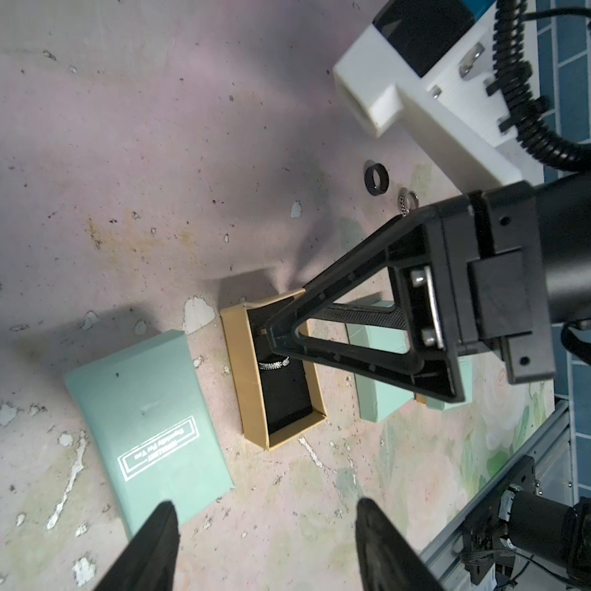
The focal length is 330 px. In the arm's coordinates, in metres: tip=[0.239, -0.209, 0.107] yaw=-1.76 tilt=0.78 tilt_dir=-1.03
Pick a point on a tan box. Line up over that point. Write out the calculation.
Tan box: at (235, 318)
Spot straight below the gripper: (177, 439)
Offset right in the picture ≈ 0.037 m
Offset up in the picture ≈ 0.051 m
Picture right, in the arm's axes = (cos(yaw), sin(yaw)) = (cos(-1.76), sin(-1.76)) = (-0.188, -0.982)
Picture up, in the arm's axes = (-sin(yaw), cos(yaw)) = (0.982, -0.188)
Move = offset right × picture right + offset up × picture up = 0.037 × (-0.188, -0.982) + 0.051 × (0.982, -0.188) = (0.043, -0.046) m
Target = tip + move = (0.239, -0.209) + (0.043, -0.046) = (0.282, -0.255) m
Distance to move = √(0.043² + (-0.046)²) = 0.063 m
Lined up before moving (within 0.02 m)? 0.063 ≥ 0.02, so no
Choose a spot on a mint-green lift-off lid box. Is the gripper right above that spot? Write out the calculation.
Mint-green lift-off lid box: at (136, 390)
Spot straight below the gripper: (177, 439)
Offset right in the picture ≈ -0.018 m
Offset up in the picture ≈ 0.023 m
Picture right, in the arm's axes = (cos(yaw), sin(yaw)) = (cos(-1.76), sin(-1.76)) = (-0.188, -0.982)
Picture up, in the arm's axes = (-sin(yaw), cos(yaw)) = (0.982, -0.188)
Move = offset right × picture right + offset up × picture up = -0.018 × (-0.188, -0.982) + 0.023 × (0.982, -0.188) = (0.026, 0.013) m
Target = tip + move = (0.239, -0.209) + (0.026, 0.013) = (0.265, -0.196) m
Distance to move = √(0.026² + 0.013²) = 0.029 m
Lined up (within 0.02 m)? 0.029 ≥ 0.02, so no
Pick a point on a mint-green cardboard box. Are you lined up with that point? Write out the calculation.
Mint-green cardboard box: at (382, 399)
Spot straight below the gripper: (177, 439)
Offset right in the picture ≈ 0.169 m
Offset up in the picture ≈ -0.006 m, ignoring height (the point only appears above the landing spot because of the viewpoint)
Picture right, in the arm's axes = (cos(yaw), sin(yaw)) = (cos(-1.76), sin(-1.76)) = (-0.188, -0.982)
Picture up, in the arm's axes = (-sin(yaw), cos(yaw)) = (0.982, -0.188)
Move = offset right × picture right + offset up × picture up = 0.169 × (-0.188, -0.982) + (-0.006) × (0.982, -0.188) = (-0.038, -0.165) m
Target = tip + move = (0.239, -0.209) + (-0.038, -0.165) = (0.201, -0.374) m
Distance to move = √((-0.038)² + (-0.165)²) = 0.169 m
Lined up (within 0.02 m)? 0.169 ≥ 0.02, so no
